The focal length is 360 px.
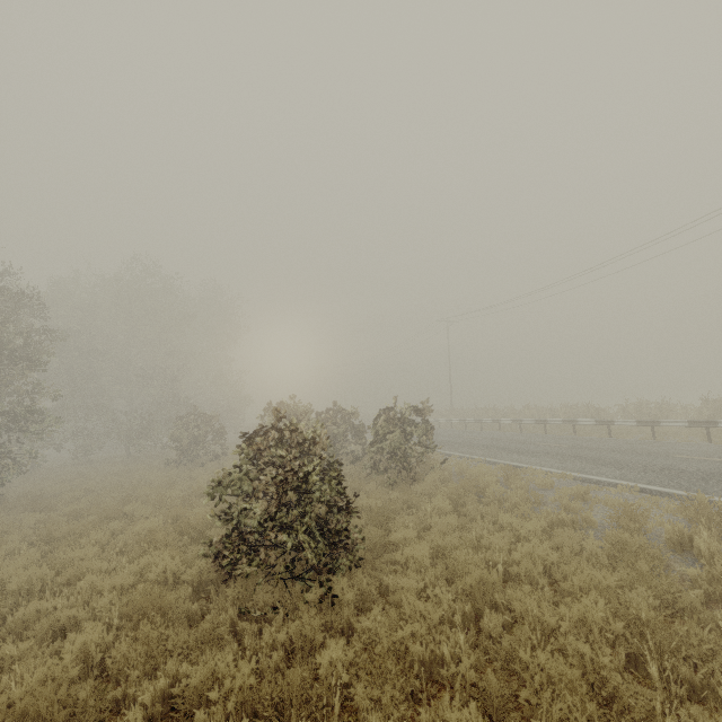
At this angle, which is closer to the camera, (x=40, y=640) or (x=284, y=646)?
(x=284, y=646)

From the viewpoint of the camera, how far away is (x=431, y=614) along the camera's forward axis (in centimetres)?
430

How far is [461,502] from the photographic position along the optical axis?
9.20 meters

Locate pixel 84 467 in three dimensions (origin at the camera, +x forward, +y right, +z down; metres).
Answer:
(25.78, -19.78, 7.61)

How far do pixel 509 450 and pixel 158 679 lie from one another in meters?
15.1

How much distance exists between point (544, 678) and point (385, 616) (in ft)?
8.15

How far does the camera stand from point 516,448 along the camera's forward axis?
648 inches

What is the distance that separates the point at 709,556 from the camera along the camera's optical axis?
5277 millimetres

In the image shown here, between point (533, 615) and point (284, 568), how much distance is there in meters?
3.45

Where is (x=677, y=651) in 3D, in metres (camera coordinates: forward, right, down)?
(3.58, 3.14, 2.88)

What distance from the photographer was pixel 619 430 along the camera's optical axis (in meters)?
19.1

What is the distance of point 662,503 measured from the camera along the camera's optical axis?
27.1 feet

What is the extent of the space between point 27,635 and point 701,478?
13870mm

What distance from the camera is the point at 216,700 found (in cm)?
355

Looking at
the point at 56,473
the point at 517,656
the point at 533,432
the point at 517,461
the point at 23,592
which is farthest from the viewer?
the point at 56,473

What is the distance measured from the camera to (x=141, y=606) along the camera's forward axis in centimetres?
505

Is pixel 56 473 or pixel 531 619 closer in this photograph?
pixel 531 619

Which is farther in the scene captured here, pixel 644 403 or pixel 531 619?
pixel 644 403

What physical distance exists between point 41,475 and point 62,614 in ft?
86.1

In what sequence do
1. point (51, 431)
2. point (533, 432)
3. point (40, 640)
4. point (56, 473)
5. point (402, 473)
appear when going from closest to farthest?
point (40, 640)
point (402, 473)
point (51, 431)
point (533, 432)
point (56, 473)
